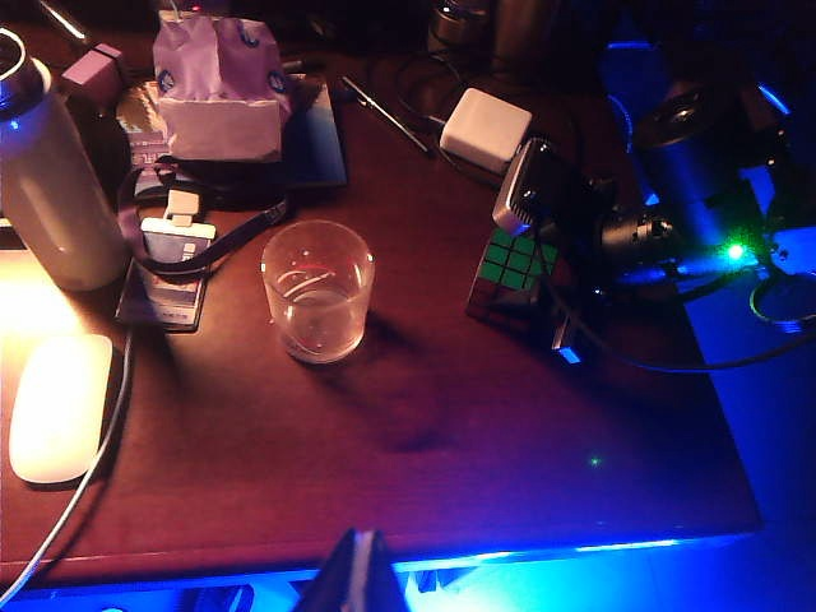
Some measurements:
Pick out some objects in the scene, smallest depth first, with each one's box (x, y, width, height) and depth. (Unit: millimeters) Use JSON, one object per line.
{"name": "metal water bottle", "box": [0, 28, 127, 263], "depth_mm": 387}
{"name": "white computer mouse", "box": [9, 334, 103, 149], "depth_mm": 409}
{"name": "clear drinking glass", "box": [261, 221, 114, 142], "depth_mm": 478}
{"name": "purple paper bag", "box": [153, 15, 139, 147], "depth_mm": 490}
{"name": "pink box", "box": [61, 43, 66, 65], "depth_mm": 557}
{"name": "blue book", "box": [117, 75, 230, 119], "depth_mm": 577}

